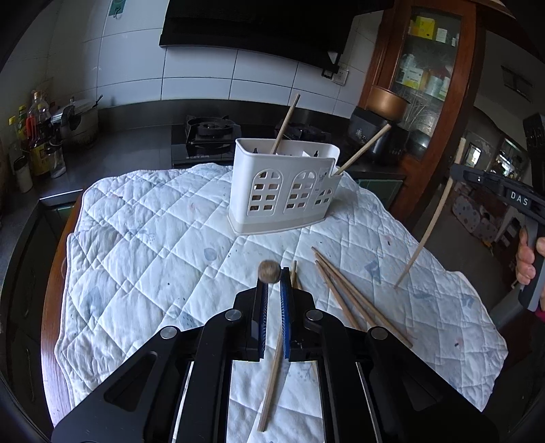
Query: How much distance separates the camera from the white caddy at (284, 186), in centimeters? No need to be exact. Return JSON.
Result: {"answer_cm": 31}
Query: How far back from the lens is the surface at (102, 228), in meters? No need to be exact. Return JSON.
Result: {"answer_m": 0.27}
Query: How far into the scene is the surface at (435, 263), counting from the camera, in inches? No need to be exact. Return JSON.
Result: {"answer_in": 15}
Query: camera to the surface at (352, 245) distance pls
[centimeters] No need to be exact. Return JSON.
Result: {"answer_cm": 38}
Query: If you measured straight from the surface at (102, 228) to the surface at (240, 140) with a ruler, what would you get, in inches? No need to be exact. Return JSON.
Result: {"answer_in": 11}
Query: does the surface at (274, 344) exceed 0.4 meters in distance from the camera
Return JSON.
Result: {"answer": false}
